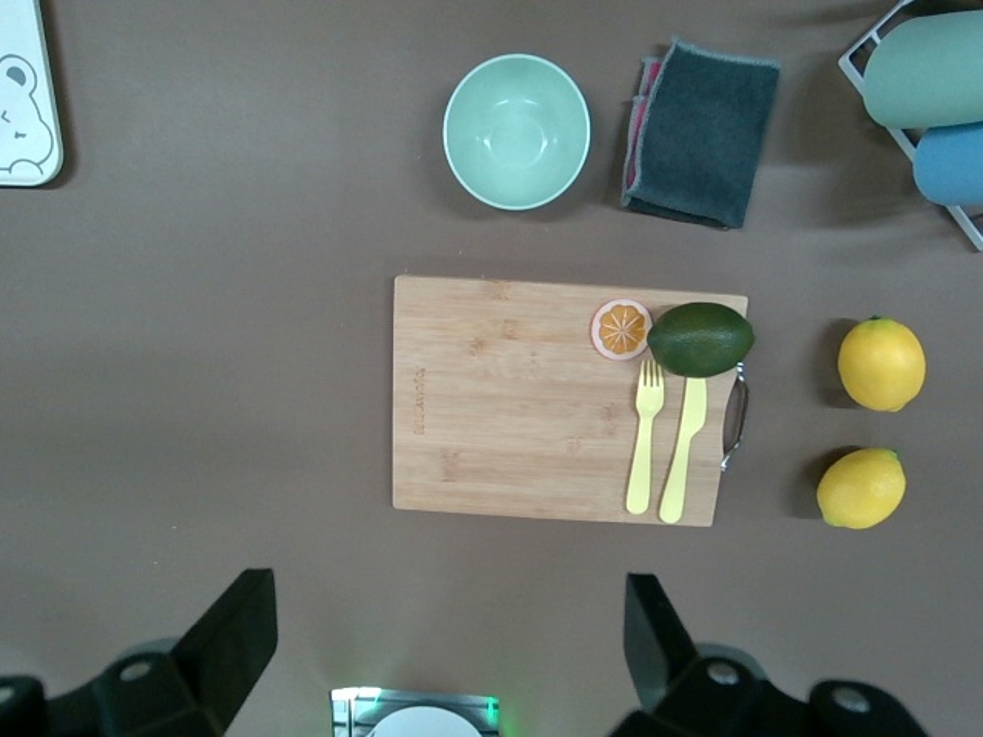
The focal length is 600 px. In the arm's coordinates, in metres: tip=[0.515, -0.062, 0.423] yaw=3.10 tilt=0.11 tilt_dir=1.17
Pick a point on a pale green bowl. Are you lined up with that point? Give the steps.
Pale green bowl: at (516, 122)
Spot straight below the gripper: (496, 338)
Error right in the picture ≈ 0.018 m
Error up in the picture ≈ 0.191 m
Picture right, in the arm's axes = (cos(yaw), sin(yaw)) = (cos(3.10), sin(3.10)) = (-0.999, 0.042)
Picture up, in the arm's axes = (-sin(yaw), cos(yaw)) = (-0.042, -0.999)
Move = error right · picture right + error up · picture up = 0.018 · (-0.999, 0.042) + 0.191 · (-0.042, -0.999) = (-0.026, -0.190) m
Target = tip + move = (0.515, -0.062) + (-0.026, -0.190) = (0.489, -0.252) m
Distance to move = √((-0.026)² + (-0.190)²) = 0.192 m
Lined up (within 0.02 m)? 0.192 ≥ 0.02, so no
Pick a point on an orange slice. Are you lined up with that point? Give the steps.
Orange slice: at (622, 323)
Spot straight below the gripper: (496, 338)
Error right in the picture ≈ 0.116 m
Error up in the picture ≈ 0.015 m
Picture right, in the arm's axes = (cos(yaw), sin(yaw)) = (cos(3.10), sin(3.10)) = (-0.999, 0.042)
Picture up, in the arm's axes = (-sin(yaw), cos(yaw)) = (-0.042, -0.999)
Move = error right · picture right + error up · picture up = 0.116 · (-0.999, 0.042) + 0.015 · (-0.042, -0.999) = (-0.117, -0.010) m
Target = tip + move = (0.515, -0.062) + (-0.117, -0.010) = (0.398, -0.072) m
Distance to move = √((-0.117)² + (-0.010)²) = 0.117 m
Lined up (within 0.02 m)? 0.117 ≥ 0.02, so no
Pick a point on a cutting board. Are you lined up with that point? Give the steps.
Cutting board: at (516, 421)
Spot straight below the gripper: (496, 338)
Error right in the picture ≈ 0.018 m
Error up in the picture ≈ -0.083 m
Picture right, in the arm's axes = (cos(yaw), sin(yaw)) = (cos(3.10), sin(3.10)) = (-0.999, 0.042)
Picture up, in the arm's axes = (-sin(yaw), cos(yaw)) = (-0.042, -0.999)
Move = error right · picture right + error up · picture up = 0.018 · (-0.999, 0.042) + (-0.083) · (-0.042, -0.999) = (-0.014, 0.084) m
Target = tip + move = (0.515, -0.062) + (-0.014, 0.084) = (0.501, 0.022) m
Distance to move = √((-0.014)² + 0.084²) = 0.085 m
Lined up (within 0.02 m)? 0.085 ≥ 0.02, so no
